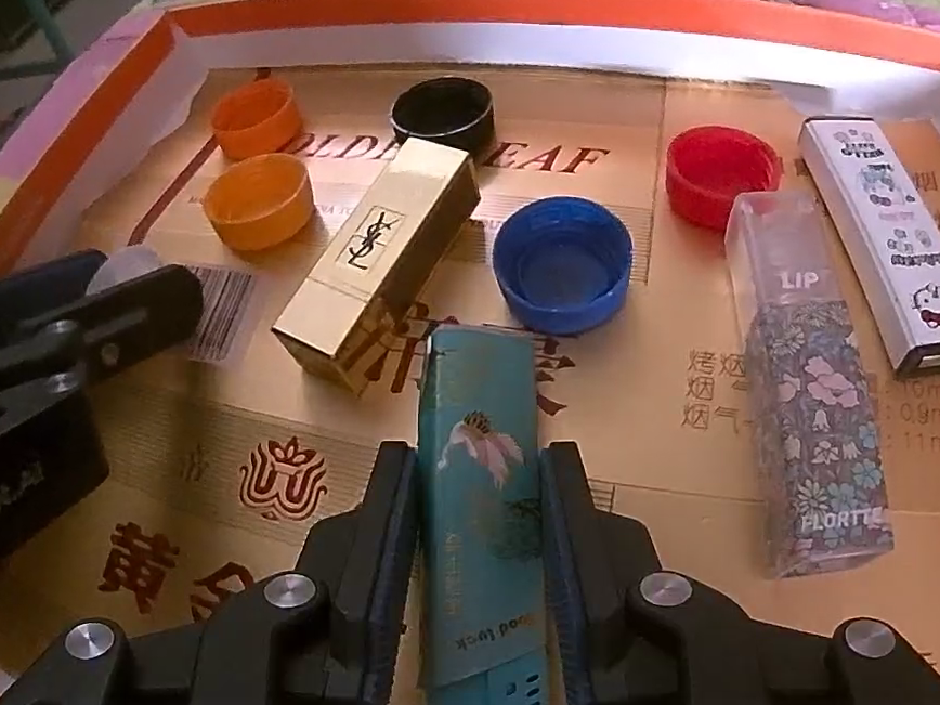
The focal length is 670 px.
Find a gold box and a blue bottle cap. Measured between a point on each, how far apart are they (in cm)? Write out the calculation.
Gold box: at (420, 199), depth ≈ 15.1 cm
Blue bottle cap: at (564, 253), depth ≈ 15.0 cm
Difference across the image ≈ 3.5 cm
Depth difference = 15.1 − 15.0 = 0.1 cm
Straight-line distance = √(difference across the image² + depth difference²) = √(3.5² + 0.1²) = 3.5 cm
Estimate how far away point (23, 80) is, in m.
1.451
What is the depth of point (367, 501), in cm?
10.1
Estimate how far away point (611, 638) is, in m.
0.073
